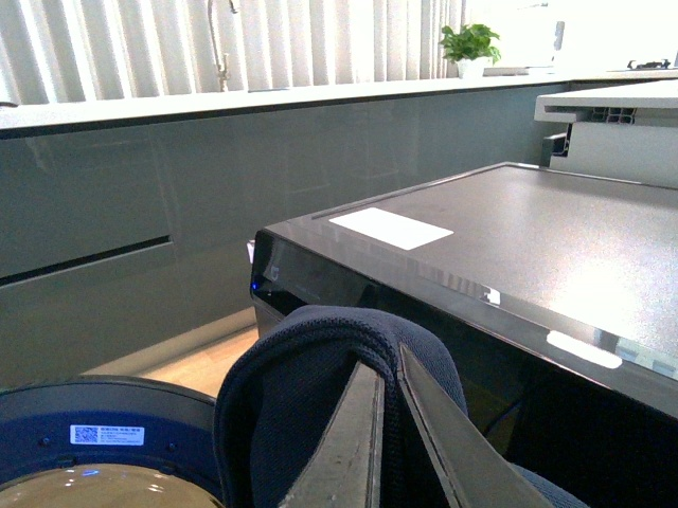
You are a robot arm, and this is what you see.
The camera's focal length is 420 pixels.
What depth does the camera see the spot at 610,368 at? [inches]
9.5 inches

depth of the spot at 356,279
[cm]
37.4 centimetres

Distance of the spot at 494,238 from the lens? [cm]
44.5 centimetres

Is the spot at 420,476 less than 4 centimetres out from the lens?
no

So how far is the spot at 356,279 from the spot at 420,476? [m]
0.298 metres

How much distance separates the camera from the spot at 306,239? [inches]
17.8 inches

